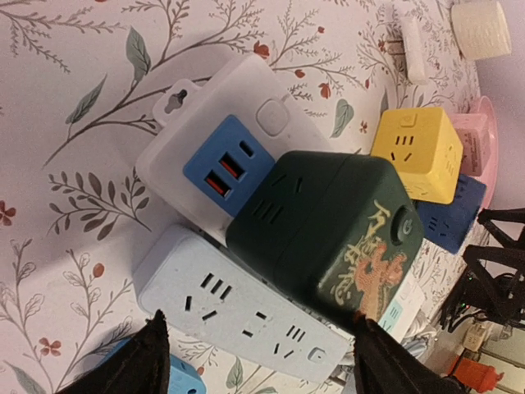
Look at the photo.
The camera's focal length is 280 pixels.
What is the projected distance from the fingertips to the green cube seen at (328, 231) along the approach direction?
0.7 cm
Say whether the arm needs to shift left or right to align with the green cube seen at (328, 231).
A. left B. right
B
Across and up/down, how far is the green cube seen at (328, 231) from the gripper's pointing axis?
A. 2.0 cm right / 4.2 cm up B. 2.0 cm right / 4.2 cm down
A
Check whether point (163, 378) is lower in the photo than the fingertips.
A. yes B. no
A
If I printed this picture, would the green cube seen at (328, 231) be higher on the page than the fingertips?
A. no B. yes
B
